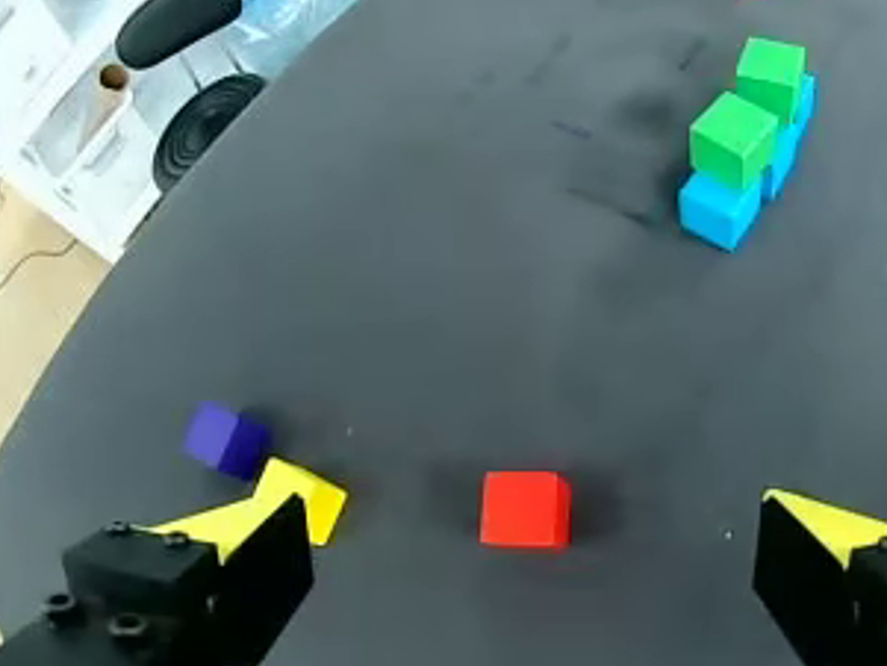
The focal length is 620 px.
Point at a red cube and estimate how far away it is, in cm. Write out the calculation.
Position in the image: (523, 502)
Edges: (484, 509), (570, 509)
Size in pixels = 570 - 484 = 86 px
Real size ≈ 3.4 cm
Distance from the camera = focal length × real size / size in pixels = 620 × 3.4 / 86 = 24.5 cm
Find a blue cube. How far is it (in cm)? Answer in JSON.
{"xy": [720, 213], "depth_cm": 27.7}
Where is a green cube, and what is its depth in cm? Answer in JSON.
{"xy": [732, 134], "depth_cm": 25.8}
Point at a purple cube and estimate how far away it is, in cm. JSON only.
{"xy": [222, 437], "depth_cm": 27.8}
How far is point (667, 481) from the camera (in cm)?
25.1
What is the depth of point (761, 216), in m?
0.30
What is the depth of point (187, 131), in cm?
113.0
